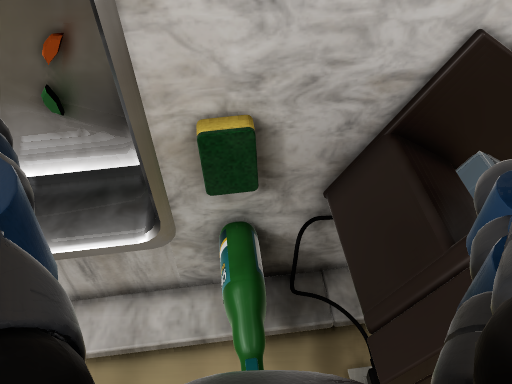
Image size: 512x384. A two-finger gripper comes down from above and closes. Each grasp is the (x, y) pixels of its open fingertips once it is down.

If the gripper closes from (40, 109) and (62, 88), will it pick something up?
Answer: Yes

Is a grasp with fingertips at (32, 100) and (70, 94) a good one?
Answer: Yes

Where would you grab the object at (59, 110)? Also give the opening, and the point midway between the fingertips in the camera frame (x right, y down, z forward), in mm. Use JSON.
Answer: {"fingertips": [[39, 101], [66, 98]], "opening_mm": 40, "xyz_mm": [-306, -139, 676]}

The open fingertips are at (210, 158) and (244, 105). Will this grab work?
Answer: No

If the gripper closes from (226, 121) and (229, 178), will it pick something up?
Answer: No

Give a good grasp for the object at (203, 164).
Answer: [[191, 155], [264, 147]]

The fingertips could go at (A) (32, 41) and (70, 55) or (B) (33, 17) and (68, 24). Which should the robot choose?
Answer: A

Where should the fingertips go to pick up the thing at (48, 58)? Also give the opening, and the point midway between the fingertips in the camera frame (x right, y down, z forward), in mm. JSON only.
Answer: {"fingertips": [[37, 35], [67, 52]], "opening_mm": 41, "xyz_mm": [-279, -203, 616]}

